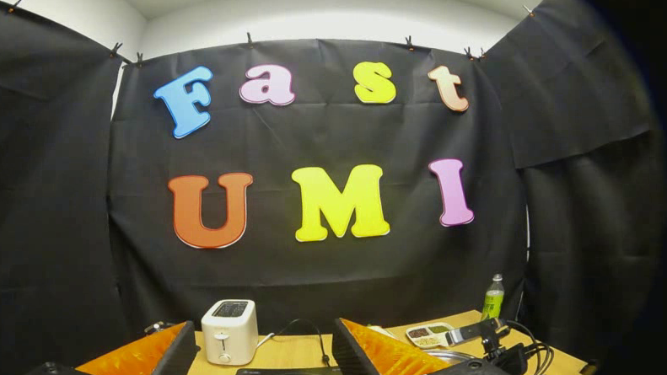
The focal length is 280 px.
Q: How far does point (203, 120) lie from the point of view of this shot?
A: About 97.9 cm.
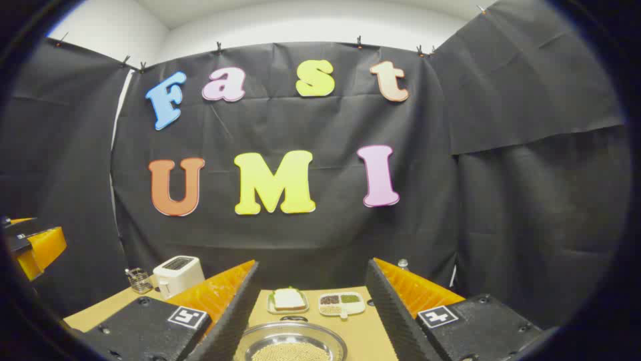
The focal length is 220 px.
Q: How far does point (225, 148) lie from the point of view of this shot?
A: About 88.6 cm.
